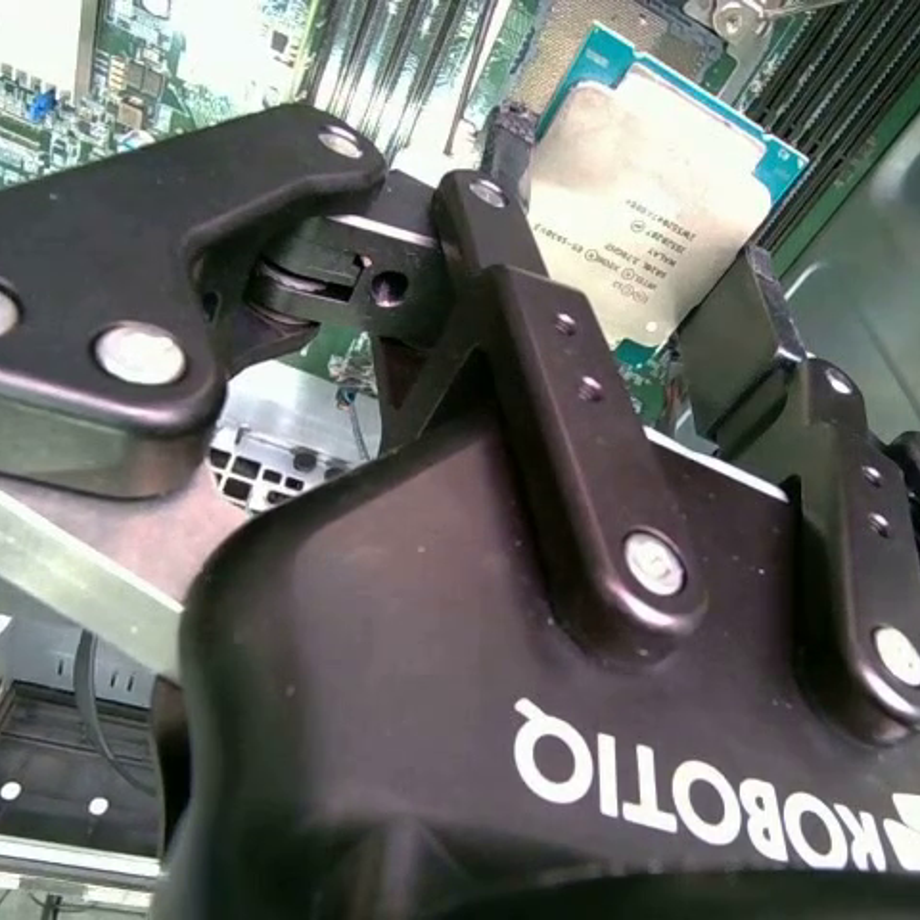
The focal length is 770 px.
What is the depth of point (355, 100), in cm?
22.5
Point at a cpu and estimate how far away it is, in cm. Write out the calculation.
Location: (666, 183)
Edge pixels: (540, 143), (726, 267)
Size in the image = √((726 − 540)² + (267 − 143)²) = 224 px
True size ≈ 4.0 cm
Distance = focal length × true size ÷ size in the image = 770 × 4.0 ÷ 224 = 13.8 cm
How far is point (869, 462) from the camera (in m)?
0.093
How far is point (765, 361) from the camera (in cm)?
12.0
